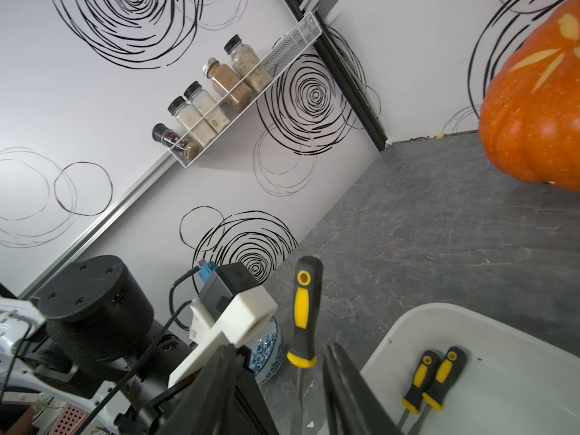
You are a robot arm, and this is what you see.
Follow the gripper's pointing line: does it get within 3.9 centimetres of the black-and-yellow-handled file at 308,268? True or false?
true

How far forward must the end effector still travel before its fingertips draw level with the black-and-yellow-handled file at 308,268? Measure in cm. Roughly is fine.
about 5 centimetres

